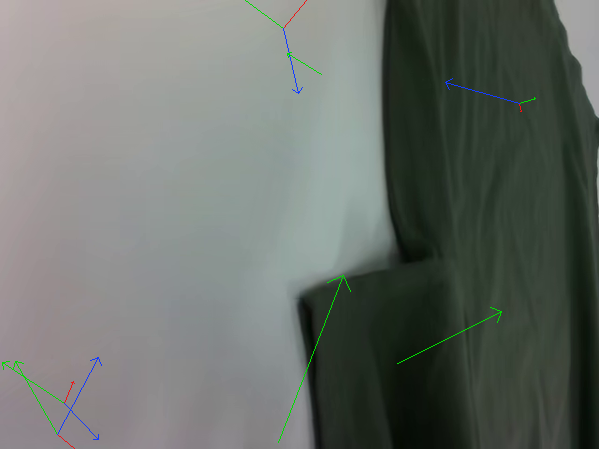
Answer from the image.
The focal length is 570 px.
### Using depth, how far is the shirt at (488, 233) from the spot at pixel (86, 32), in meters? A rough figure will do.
About 0.27 meters.

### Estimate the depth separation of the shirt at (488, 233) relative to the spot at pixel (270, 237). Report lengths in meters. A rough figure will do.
About 0.16 meters.

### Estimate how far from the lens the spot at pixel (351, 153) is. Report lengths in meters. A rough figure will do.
About 0.24 meters.

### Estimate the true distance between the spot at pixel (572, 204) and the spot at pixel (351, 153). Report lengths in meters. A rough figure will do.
About 0.38 meters.

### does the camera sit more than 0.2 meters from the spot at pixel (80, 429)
No.

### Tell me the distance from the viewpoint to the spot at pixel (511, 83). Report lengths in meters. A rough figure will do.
About 0.43 meters.

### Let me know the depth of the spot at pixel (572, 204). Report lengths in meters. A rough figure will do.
About 0.54 meters.

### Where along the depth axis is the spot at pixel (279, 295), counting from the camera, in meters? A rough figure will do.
About 0.19 meters.

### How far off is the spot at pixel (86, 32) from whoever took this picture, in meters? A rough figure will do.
About 0.14 meters.

